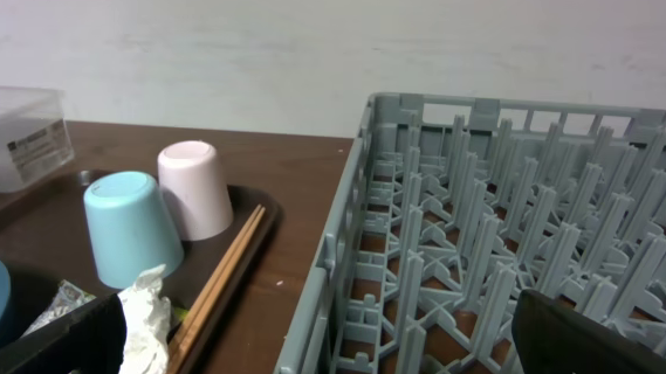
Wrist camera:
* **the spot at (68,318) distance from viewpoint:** 8 cm
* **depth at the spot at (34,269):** 34 cm
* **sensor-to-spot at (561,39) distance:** 52 cm
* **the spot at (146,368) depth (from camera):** 24 cm
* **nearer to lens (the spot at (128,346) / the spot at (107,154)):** the spot at (128,346)
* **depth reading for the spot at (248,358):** 27 cm
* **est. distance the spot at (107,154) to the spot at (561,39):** 66 cm
